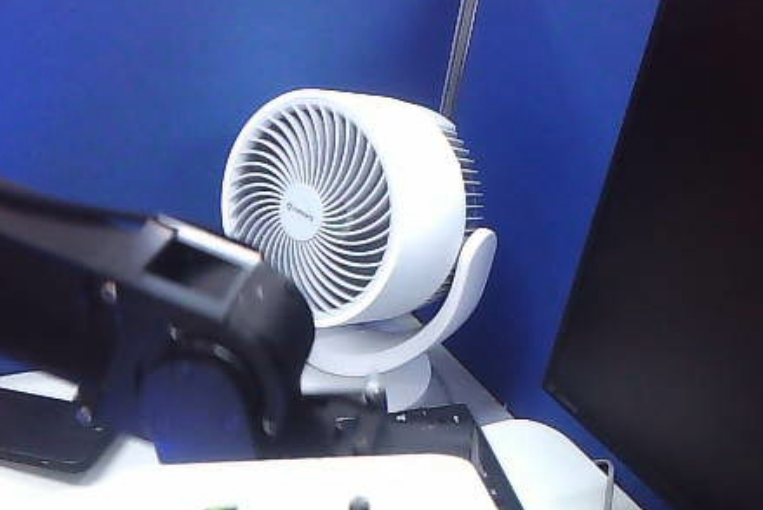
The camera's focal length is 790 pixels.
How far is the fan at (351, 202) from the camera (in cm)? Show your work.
Real span ≈ 25.0 cm
Endpoints: (296, 91), (427, 354)
Apparent span = √((427 − 296)² + (354 − 91)²) = 294 px
Distance from the camera = focal length × real span ÷ apparent span = 790 × 25.0 ÷ 294 = 67.2 cm
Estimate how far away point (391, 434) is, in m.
0.295
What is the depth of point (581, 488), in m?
0.710
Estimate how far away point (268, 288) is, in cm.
27.4
